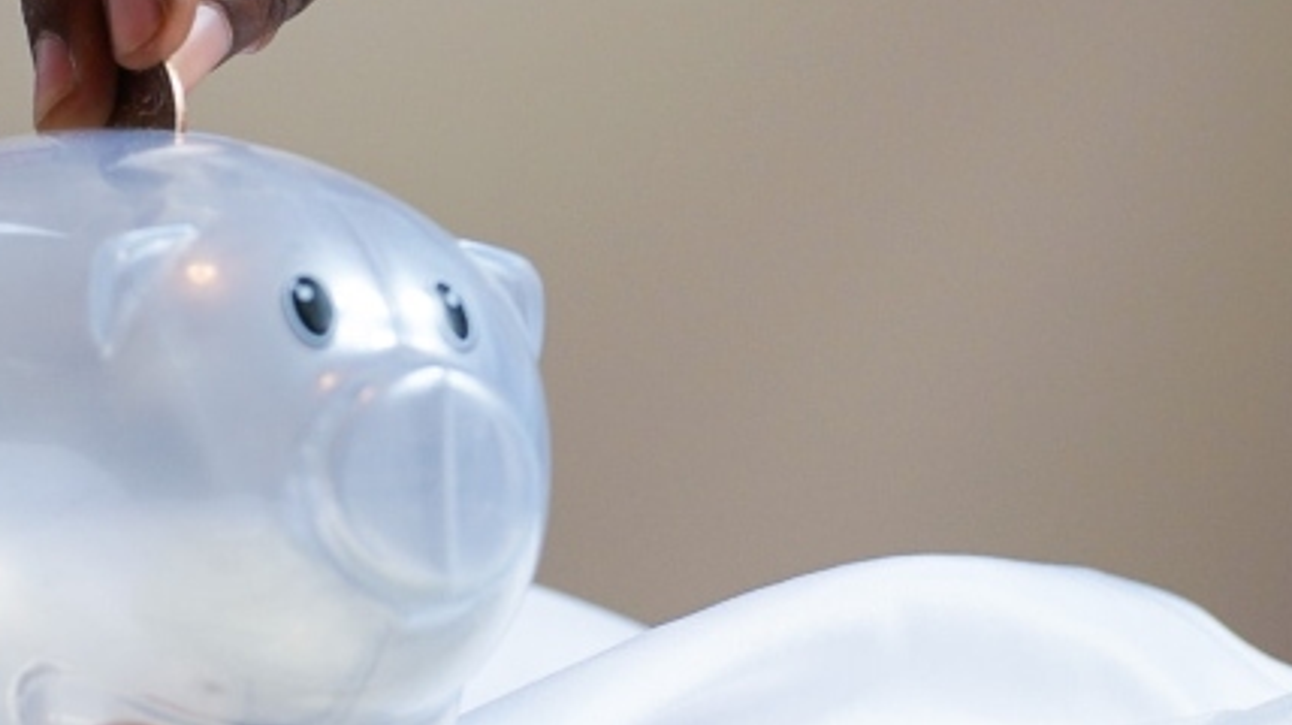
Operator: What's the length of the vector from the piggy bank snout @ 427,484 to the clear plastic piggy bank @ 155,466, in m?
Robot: 0.038 m or so.
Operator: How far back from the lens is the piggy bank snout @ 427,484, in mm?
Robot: Its depth is about 494 mm.
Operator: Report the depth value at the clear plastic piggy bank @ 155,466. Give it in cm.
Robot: 48.7 cm from the camera.
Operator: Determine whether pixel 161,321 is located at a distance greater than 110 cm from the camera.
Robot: nope
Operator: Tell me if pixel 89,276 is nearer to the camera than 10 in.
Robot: nope
